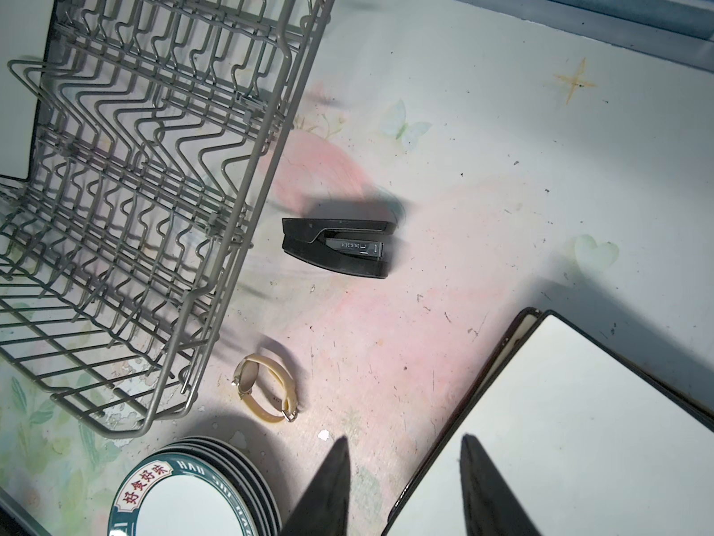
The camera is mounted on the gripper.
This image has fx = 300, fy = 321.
<question>Could you check if the black stapler is to the left or right of the round plate seen at <172, 484> in this image?
A. right
B. left</question>
<answer>A. right</answer>
<question>From the round plate seen at <172, 484>, is the black stapler down or up in the frame?
A. up
B. down</question>
<answer>A. up</answer>
<question>After a forward step of 10 centimetres, would the gripper's fingertips sit beyond the black stapler?
A. No
B. Yes</question>
<answer>A. No</answer>
